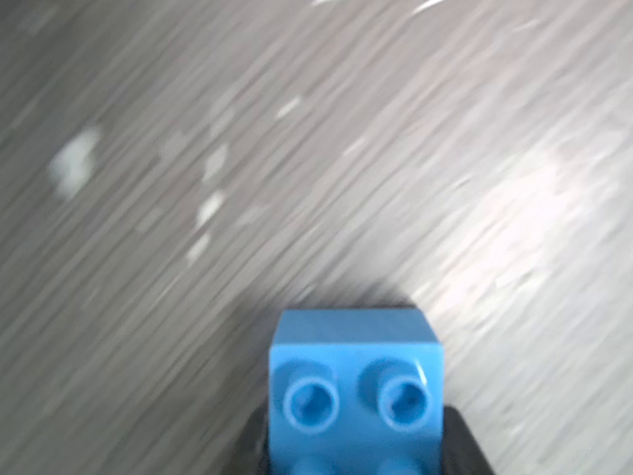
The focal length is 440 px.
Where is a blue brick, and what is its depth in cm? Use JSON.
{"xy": [355, 362], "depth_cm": 7.7}
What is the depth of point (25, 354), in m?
0.089
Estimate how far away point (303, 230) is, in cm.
9.5
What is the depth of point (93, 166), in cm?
8.9
